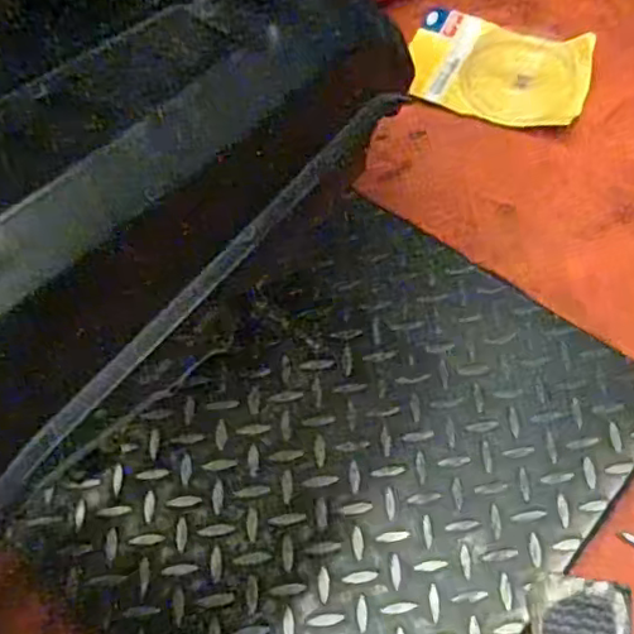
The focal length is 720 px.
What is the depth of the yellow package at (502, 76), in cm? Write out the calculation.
Edges: (409, 53), (591, 84)
Real size ≈ 23.0 cm
Size in pixels = √((591 - 409)² + (84 - 53)²) = 185 px
Distance = focal length × real size / size in pixels = 720 × 23.0 / 185 = 89.5 cm
